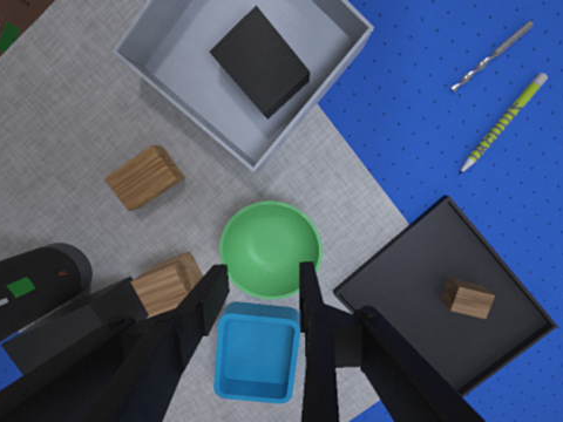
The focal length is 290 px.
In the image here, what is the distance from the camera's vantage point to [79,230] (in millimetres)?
295

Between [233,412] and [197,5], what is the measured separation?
398mm

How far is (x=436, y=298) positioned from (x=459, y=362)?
79 millimetres

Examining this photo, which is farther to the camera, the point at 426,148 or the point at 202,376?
the point at 202,376

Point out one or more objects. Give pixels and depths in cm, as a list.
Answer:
- bowl [269, 249]: 28.0 cm
- block [167, 283]: 25.4 cm
- tray [210, 92]: 25.9 cm

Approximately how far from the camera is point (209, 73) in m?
0.256

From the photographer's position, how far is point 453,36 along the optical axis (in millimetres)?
237

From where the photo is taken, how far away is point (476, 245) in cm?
26.4

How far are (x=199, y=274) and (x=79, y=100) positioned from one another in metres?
0.189

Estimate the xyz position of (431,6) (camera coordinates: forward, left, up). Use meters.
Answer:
(0.234, -0.128, 0.175)

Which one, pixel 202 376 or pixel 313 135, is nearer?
pixel 313 135

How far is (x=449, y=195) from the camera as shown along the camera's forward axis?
26.1 cm

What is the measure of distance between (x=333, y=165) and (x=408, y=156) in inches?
2.77

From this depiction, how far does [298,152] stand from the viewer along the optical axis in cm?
26.5

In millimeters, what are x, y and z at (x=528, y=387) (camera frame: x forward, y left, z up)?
(290, -270, -192)

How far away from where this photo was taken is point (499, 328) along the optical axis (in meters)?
0.277

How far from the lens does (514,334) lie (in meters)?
0.277
